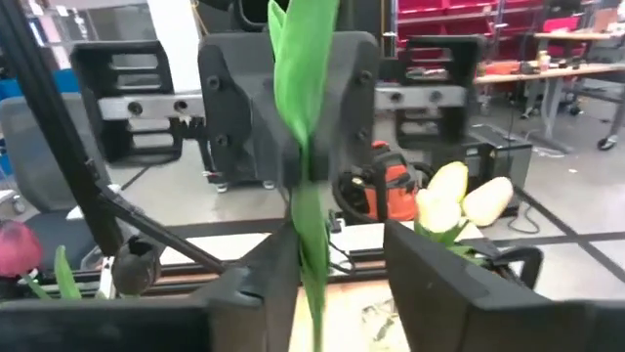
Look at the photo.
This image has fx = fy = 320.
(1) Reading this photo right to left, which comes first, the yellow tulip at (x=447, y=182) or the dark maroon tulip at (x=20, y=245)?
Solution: The yellow tulip.
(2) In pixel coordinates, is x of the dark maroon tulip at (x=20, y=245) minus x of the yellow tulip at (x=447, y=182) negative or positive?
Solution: Negative.
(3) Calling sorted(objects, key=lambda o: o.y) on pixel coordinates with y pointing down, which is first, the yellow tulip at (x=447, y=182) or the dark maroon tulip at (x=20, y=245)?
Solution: The yellow tulip.
